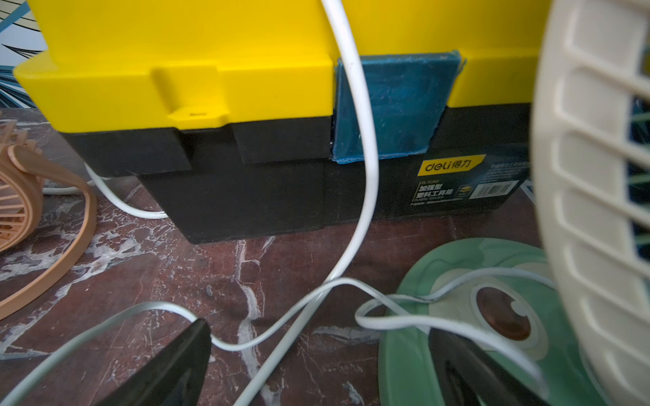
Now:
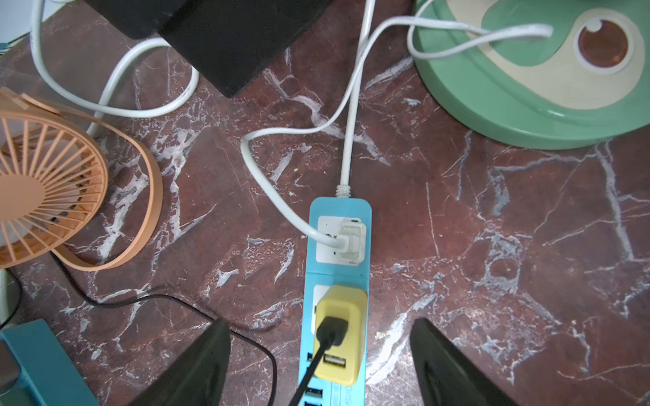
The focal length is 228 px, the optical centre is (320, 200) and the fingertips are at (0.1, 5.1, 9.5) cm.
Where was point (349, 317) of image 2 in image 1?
out of view
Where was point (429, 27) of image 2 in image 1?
[398, 314]
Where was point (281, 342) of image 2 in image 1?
out of view
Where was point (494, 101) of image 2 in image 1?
out of view
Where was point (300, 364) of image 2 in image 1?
out of view
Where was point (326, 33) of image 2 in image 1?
[313, 246]
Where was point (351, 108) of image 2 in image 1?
[283, 342]
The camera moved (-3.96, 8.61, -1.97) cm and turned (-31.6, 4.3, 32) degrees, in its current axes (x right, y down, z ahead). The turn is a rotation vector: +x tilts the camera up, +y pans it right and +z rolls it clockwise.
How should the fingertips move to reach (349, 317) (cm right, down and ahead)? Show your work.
Match in image 1: out of view, so can't triangulate
Depth by eye: about 12.4 cm
Right of the camera: about 1.6 cm
Down from the camera: about 5.9 cm
Offset = (right, down, depth) - fingertips = (1.6, 5.9, 12.4) - (0.1, 5.1, 9.5) = (1.5, 0.8, 2.9) cm
If I closed now, would that point be between the fingertips? no
